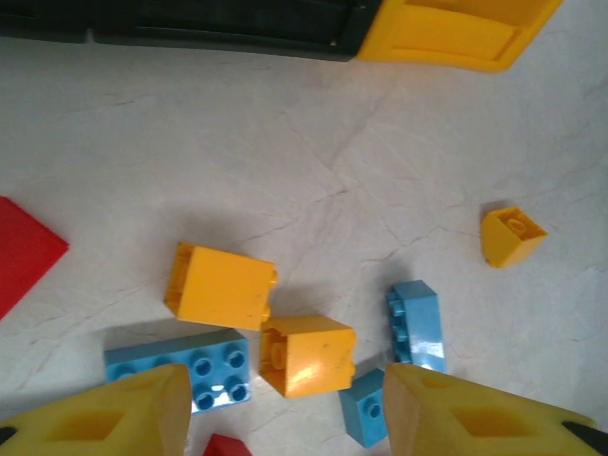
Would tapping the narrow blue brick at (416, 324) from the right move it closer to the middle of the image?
yes
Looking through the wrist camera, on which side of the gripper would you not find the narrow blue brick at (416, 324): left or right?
left
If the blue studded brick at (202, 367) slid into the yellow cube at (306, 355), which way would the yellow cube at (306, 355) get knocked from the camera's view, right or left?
right
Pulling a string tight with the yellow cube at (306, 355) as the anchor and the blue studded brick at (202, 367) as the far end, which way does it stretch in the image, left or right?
left
